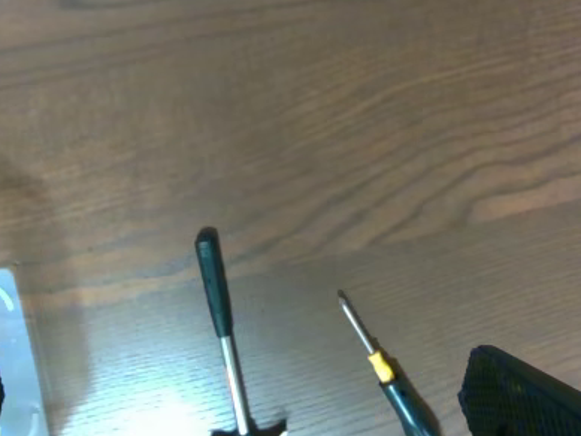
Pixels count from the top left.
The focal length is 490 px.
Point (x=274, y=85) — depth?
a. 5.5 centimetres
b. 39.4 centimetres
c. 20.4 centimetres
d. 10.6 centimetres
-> b
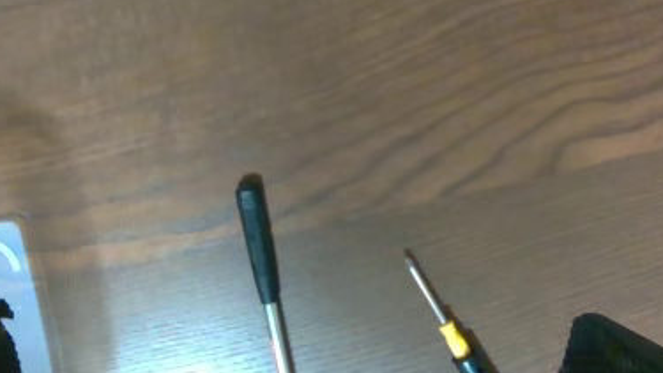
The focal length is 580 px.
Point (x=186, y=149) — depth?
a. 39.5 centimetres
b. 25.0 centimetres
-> a
